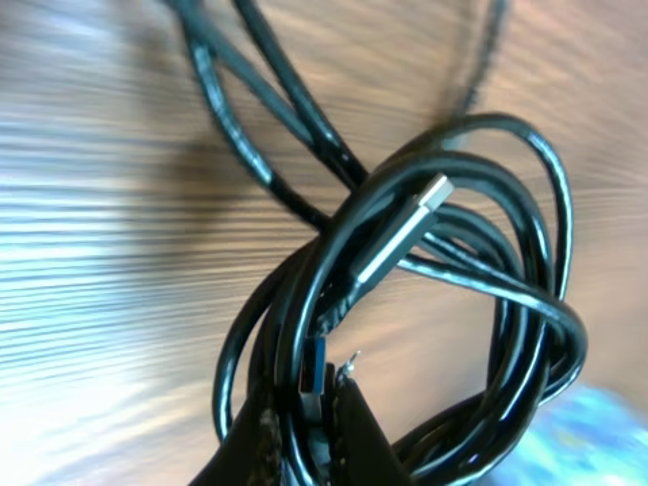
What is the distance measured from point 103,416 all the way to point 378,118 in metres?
0.149

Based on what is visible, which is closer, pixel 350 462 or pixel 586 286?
pixel 350 462

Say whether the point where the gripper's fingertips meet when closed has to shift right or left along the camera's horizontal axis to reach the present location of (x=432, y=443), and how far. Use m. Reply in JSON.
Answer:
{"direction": "right", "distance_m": 0.035}

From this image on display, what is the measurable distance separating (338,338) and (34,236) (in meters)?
0.150

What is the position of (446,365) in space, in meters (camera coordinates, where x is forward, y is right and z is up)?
(0.341, 0.095, -0.095)

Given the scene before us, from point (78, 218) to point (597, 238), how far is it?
442 millimetres

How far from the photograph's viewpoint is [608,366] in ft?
2.588

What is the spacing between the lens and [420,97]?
171 mm

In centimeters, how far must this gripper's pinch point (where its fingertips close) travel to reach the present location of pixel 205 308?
7.7

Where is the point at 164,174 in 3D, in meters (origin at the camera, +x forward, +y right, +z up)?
(0.124, -0.045, 0.019)

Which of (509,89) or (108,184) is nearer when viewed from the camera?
(108,184)

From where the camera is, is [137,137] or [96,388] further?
[96,388]

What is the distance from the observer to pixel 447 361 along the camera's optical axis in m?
0.338

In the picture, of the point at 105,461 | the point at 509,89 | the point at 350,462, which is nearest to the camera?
the point at 350,462

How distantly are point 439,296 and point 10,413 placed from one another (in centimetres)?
21.8

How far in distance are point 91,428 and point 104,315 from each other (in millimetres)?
52

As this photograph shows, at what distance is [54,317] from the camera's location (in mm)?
125

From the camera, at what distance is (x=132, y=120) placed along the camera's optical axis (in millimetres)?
111

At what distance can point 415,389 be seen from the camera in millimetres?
329

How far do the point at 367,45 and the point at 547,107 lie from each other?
13.8cm

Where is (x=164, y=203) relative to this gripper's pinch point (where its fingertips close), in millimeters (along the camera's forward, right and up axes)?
(33, -44, 46)

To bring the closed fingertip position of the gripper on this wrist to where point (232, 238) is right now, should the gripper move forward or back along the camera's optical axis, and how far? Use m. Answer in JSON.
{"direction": "forward", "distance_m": 0.056}

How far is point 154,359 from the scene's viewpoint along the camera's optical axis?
158 mm

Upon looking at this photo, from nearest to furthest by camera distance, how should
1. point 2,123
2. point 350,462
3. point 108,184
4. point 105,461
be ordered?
1. point 350,462
2. point 2,123
3. point 108,184
4. point 105,461

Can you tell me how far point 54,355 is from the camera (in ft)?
0.432

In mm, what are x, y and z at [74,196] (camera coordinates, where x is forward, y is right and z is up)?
(112, -65, 12)

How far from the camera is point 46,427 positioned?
0.144m
